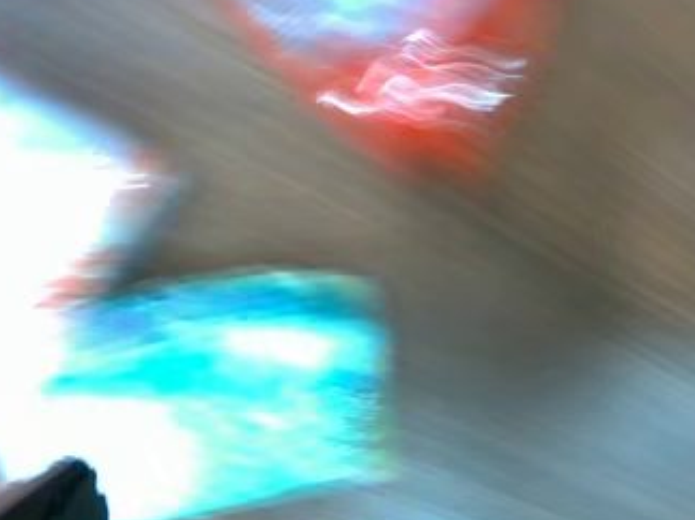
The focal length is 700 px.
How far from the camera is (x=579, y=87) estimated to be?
7.23 inches

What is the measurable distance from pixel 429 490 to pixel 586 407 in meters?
0.057

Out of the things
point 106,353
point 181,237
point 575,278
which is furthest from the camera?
point 575,278

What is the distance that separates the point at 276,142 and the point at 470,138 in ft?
0.166

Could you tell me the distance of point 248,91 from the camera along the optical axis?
6.81 inches

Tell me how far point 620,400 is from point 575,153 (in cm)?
8.7

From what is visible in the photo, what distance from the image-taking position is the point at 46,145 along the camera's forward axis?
0.167 metres

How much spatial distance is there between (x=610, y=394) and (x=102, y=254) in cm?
15.6

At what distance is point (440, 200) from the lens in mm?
189

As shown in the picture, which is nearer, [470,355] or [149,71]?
[149,71]

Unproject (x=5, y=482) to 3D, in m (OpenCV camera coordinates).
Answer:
(-0.088, 0.058, 0.198)

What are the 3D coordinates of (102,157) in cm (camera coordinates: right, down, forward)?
(-5.6, -2.4, 17.2)

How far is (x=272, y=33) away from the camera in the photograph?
16.9 cm

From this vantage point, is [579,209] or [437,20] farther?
[579,209]

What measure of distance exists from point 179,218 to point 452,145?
0.236 feet

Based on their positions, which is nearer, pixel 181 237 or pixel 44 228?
pixel 44 228

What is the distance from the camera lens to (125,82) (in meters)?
0.169

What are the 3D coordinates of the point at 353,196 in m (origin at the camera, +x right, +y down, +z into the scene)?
(0.002, -0.017, 0.185)

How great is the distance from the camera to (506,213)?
0.193 metres

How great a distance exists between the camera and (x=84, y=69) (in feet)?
0.547

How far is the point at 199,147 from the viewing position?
0.176m

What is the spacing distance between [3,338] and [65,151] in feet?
0.141

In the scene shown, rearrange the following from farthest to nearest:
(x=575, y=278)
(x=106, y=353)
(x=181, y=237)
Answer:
1. (x=575, y=278)
2. (x=181, y=237)
3. (x=106, y=353)
